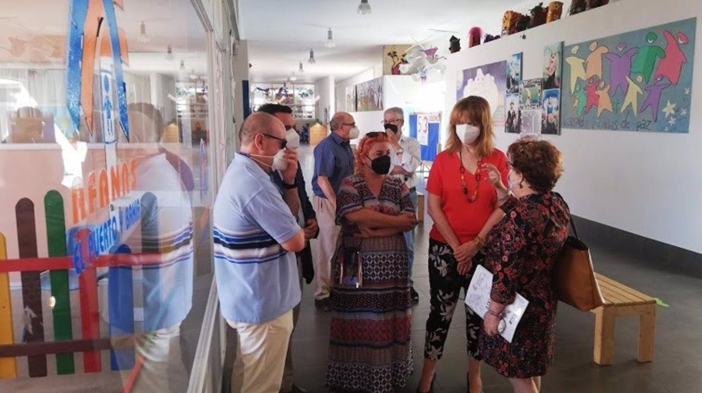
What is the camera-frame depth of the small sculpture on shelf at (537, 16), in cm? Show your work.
Edges: (538, 3), (538, 26)
Actual size parallel to the image plane: about 33.2 cm
Size in the image = 26 - 3 = 23 px
Focal length: about 510 px
Depth = focal length * actual size / size in the image = 510 * 33.2 / 23 = 736.2 cm
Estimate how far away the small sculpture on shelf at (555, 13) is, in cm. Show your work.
Edges: (555, 1), (554, 20)
Actual size parallel to the image plane: about 28.0 cm
Size in the image = sqrt((555 - 554)^2 + (20 - 1)^2) = 19 px
Depth = focal length * actual size / size in the image = 510 * 28.0 / 19 = 751.6 cm
